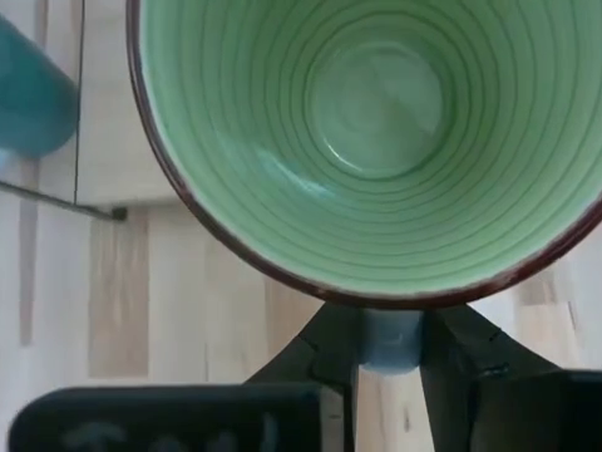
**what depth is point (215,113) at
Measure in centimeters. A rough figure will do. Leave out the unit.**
9

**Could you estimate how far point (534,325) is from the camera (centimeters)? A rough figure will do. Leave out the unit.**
27

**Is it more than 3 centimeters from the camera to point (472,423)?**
Yes

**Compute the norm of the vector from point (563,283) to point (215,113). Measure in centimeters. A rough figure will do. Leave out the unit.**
28

